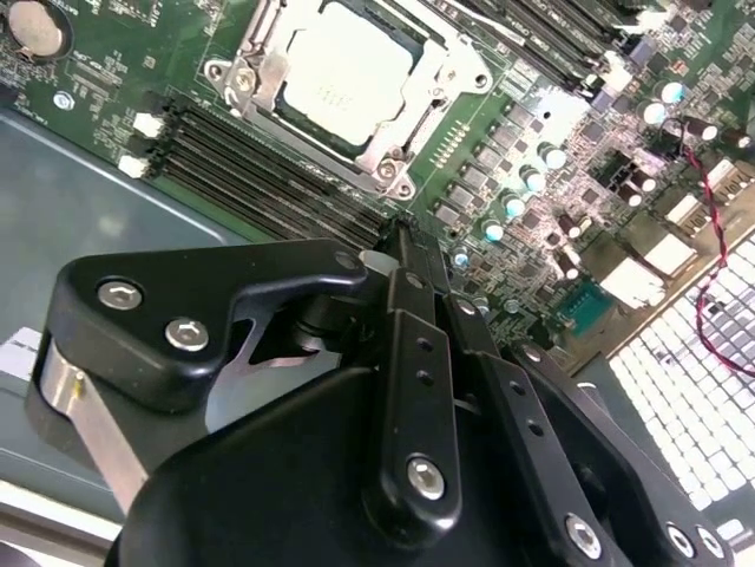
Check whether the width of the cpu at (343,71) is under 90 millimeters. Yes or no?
yes
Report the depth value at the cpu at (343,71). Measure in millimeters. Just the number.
185
